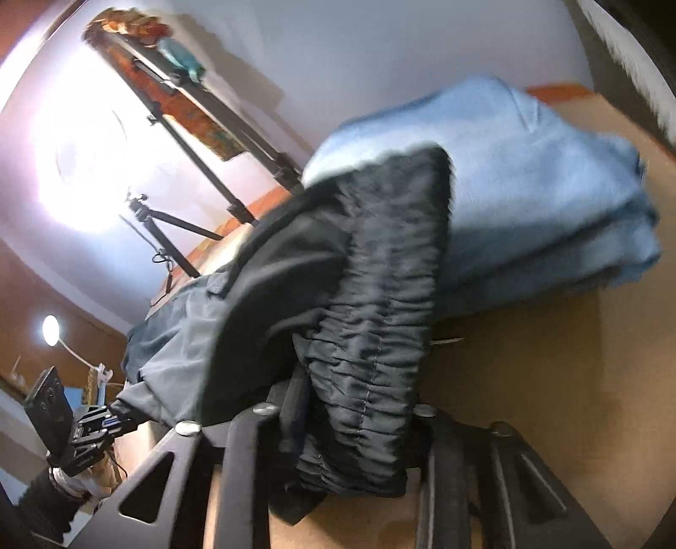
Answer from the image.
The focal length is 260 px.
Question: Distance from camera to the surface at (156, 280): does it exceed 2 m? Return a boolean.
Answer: false

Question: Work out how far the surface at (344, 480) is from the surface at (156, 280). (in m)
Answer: approx 1.046 m

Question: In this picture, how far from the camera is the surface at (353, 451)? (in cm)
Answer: 7.4 cm.

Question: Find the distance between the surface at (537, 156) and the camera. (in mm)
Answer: The surface at (537, 156) sits about 95 mm away.

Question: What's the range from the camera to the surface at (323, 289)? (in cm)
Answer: Somewhere near 9.7 cm.

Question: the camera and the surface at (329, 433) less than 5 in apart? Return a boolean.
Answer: true

